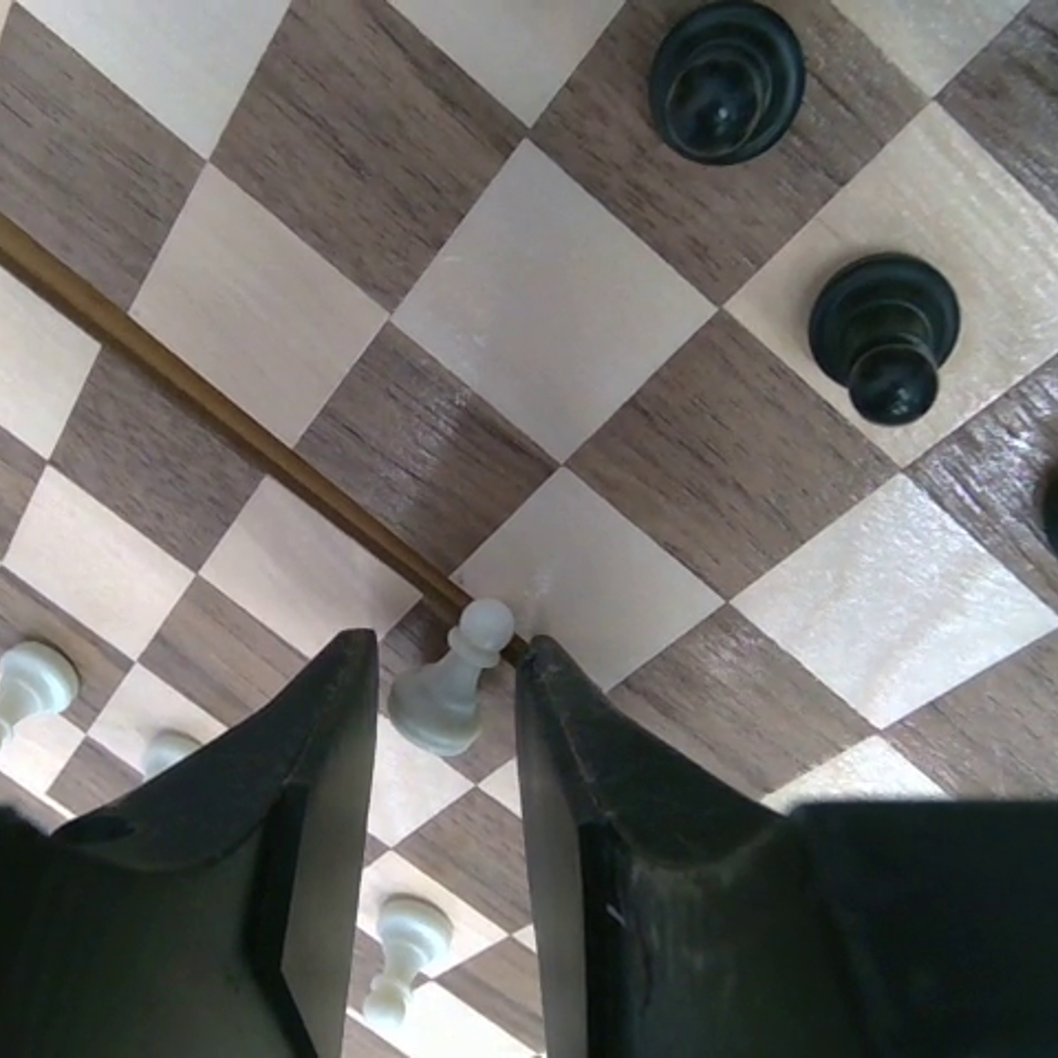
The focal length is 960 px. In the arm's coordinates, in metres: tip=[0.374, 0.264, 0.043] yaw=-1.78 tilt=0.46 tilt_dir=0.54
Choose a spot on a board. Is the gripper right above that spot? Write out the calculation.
Board: at (364, 188)
Where the gripper would land: (441, 654)
Error right in the picture ≈ -0.010 m
Error up in the picture ≈ 0.068 m
Picture right, in the arm's axes = (cos(yaw), sin(yaw)) = (cos(-1.78), sin(-1.78)) = (-0.208, -0.978)
Picture up, in the arm's axes = (-sin(yaw), cos(yaw)) = (0.978, -0.208)
Move = error right * picture right + error up * picture up = -0.010 * (-0.208, -0.978) + 0.068 * (0.978, -0.208) = (0.069, -0.004) m
Goal = tip + move = (0.374, 0.264) + (0.069, -0.004) = (0.443, 0.260) m
Length of the move = sqrt(0.069^2 + (-0.004)^2) = 0.069 m
Lined up (within 0.02 m)? 0.069 >= 0.02, so no
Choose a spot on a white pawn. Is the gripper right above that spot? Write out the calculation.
White pawn: at (435, 693)
Where the gripper would land: (441, 654)
Error right in the picture ≈ -0.001 m
Error up in the picture ≈ -0.007 m
Picture right, in the arm's axes = (cos(yaw), sin(yaw)) = (cos(-1.78), sin(-1.78)) = (-0.208, -0.978)
Picture up, in the arm's axes = (-sin(yaw), cos(yaw)) = (0.978, -0.208)
Move = error right * picture right + error up * picture up = -0.001 * (-0.208, -0.978) + (-0.007) * (0.978, -0.208) = (-0.007, 0.002) m
Goal = tip + move = (0.374, 0.264) + (-0.007, 0.002) = (0.367, 0.266) m
Length of the move = sqrt((-0.007)^2 + 0.002^2) = 0.007 m
Lined up (within 0.02 m)? 0.007 < 0.02, so yes
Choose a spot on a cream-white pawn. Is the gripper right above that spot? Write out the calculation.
Cream-white pawn: at (40, 682)
Where the gripper would land: (441, 654)
Error right in the picture ≈ -0.081 m
Error up in the picture ≈ -0.024 m
Picture right, in the arm's axes = (cos(yaw), sin(yaw)) = (cos(-1.78), sin(-1.78)) = (-0.208, -0.978)
Picture up, in the arm's axes = (-sin(yaw), cos(yaw)) = (0.978, -0.208)
Move = error right * picture right + error up * picture up = -0.081 * (-0.208, -0.978) + (-0.024) * (0.978, -0.208) = (-0.007, 0.084) m
Goal = tip + move = (0.374, 0.264) + (-0.007, 0.084) = (0.367, 0.348) m
Length of the move = sqrt((-0.007)^2 + 0.084^2) = 0.084 m
Lined up (within 0.02 m)? 0.084 >= 0.02, so no
